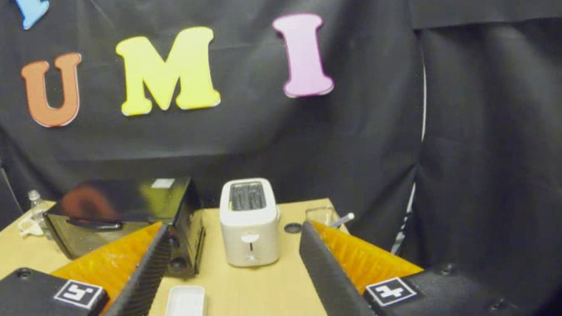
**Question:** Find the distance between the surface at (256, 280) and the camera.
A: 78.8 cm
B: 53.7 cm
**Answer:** B

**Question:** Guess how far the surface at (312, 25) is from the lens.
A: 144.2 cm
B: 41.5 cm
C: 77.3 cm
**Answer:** C

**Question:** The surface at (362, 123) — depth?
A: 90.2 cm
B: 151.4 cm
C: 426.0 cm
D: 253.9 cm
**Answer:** A

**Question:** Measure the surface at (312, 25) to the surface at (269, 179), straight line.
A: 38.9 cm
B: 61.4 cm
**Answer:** B

